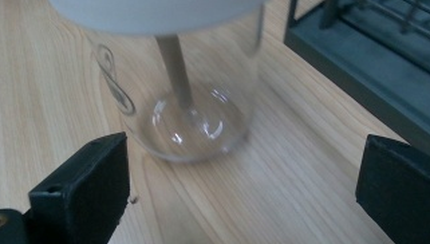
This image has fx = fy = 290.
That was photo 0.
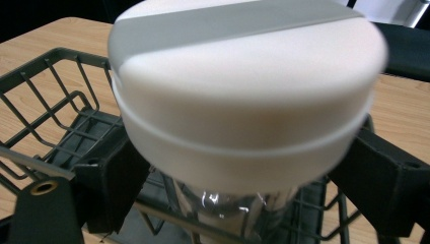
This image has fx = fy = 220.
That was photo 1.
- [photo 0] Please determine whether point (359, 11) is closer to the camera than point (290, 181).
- no
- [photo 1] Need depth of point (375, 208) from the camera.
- 0.070 meters
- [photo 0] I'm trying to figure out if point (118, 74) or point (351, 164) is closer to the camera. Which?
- point (118, 74)
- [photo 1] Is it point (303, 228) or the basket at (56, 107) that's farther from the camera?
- the basket at (56, 107)
